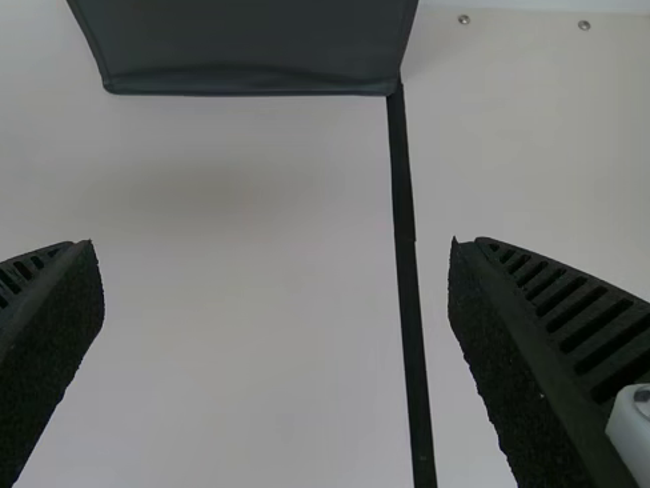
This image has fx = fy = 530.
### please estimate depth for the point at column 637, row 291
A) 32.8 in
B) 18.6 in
B) 18.6 in

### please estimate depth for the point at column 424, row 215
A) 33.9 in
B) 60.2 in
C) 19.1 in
C) 19.1 in

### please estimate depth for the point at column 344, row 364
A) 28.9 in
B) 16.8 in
B) 16.8 in

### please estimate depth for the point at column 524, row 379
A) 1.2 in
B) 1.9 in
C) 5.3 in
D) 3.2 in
D) 3.2 in

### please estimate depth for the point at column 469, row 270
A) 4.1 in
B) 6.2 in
A) 4.1 in

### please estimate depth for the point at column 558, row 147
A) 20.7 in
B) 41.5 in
A) 20.7 in

